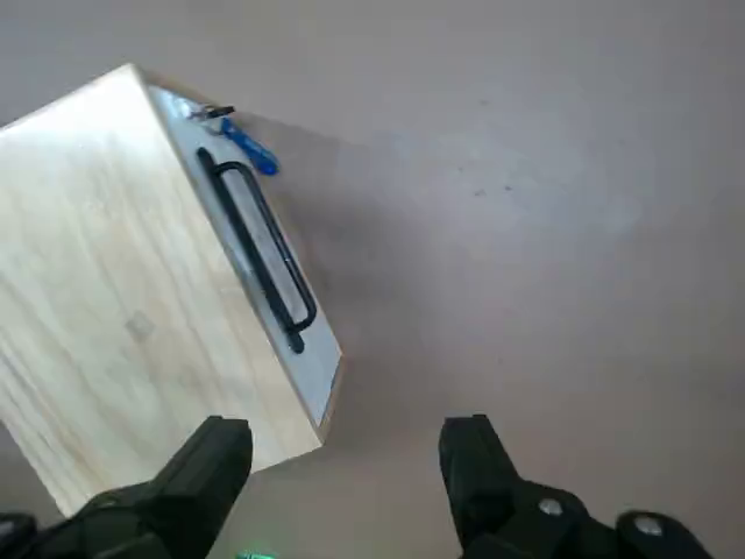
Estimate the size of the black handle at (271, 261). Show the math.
Real span ≈ 16.5 cm
Edges: (224, 163), (304, 329)
Span in the image = sqrt((304 - 224)^2 + (329 - 163)^2) = 184 px
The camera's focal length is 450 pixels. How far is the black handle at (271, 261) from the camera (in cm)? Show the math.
Distance = focal length * real span / span in the image = 450 * 16.5 / 184 = 40.4 cm
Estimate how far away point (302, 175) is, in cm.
54.9
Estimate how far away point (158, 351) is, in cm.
38.3
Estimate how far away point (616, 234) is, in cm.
54.8
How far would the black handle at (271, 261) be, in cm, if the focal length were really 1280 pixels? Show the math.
Distance = focal length * real span / span in the image = 1280 * 16.5 / 184 = 114.8 cm
